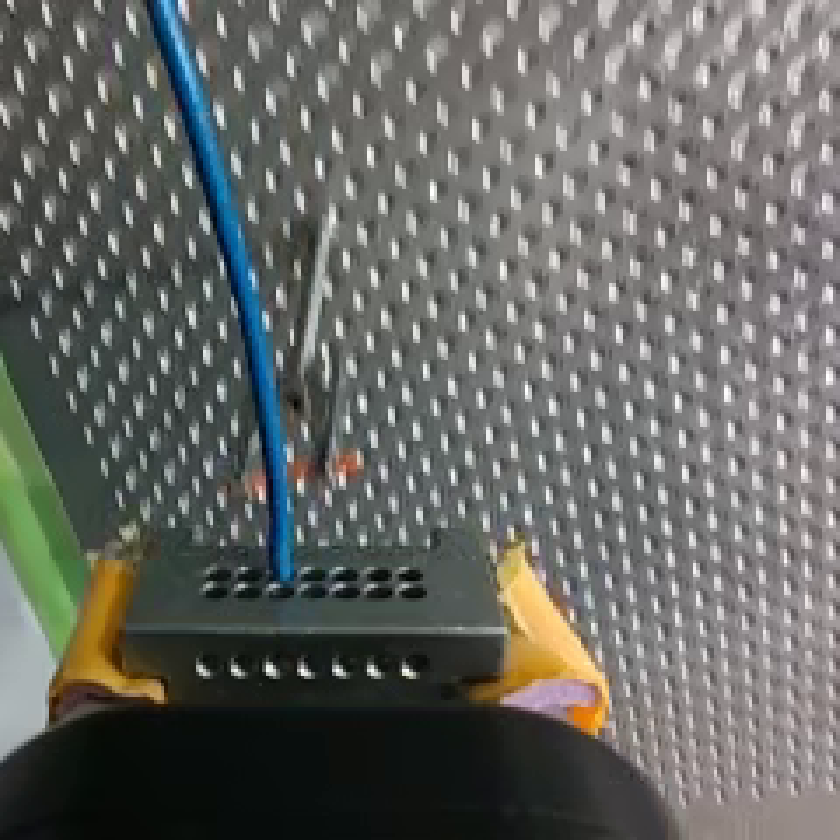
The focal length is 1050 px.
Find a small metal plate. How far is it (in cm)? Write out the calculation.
Location: (383, 631)
Opposite edges: (127, 617), (502, 617)
Size in the image = 502 - 127 = 375 px
Real size ≈ 4.1 cm
Depth = focal length · real size / size in the image = 1050 · 4.1 / 375 = 11.5 cm
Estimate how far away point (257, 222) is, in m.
0.422
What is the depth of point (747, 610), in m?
0.519
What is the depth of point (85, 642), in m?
0.119
